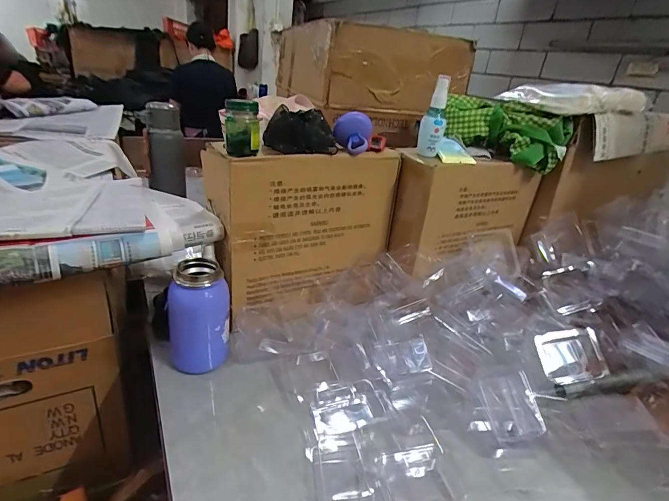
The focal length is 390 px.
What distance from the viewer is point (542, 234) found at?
69.0 centimetres

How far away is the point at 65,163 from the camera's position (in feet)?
2.828

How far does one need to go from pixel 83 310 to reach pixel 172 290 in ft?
0.592

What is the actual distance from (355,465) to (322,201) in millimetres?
354

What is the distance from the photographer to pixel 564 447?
0.482m

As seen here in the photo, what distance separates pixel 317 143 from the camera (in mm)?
564

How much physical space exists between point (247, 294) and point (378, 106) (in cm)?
48.4

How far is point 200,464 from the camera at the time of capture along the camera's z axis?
414 millimetres

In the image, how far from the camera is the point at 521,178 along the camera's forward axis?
27.94 inches

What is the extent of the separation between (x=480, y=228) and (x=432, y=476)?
0.440m

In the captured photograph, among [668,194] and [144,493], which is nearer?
[144,493]

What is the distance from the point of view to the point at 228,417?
47.2 centimetres

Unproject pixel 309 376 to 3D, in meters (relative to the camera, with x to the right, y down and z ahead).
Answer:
(-0.034, 0.170, 0.531)

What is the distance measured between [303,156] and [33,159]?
70.7 centimetres

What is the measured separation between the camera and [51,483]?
25.68 inches

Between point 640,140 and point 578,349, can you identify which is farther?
point 640,140

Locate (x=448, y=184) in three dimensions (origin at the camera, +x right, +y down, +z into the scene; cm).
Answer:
(17.9, -10.4, 62.2)

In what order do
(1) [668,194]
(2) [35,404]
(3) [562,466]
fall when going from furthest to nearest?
1. (1) [668,194]
2. (2) [35,404]
3. (3) [562,466]

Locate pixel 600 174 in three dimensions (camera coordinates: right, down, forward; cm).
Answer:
(52.8, -15.0, 78.1)

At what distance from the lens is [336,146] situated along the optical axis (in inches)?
22.92

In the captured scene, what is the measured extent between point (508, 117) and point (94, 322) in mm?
745

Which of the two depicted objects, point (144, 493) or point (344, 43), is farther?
point (344, 43)

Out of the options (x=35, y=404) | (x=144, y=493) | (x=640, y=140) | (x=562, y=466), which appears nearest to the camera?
(x=562, y=466)
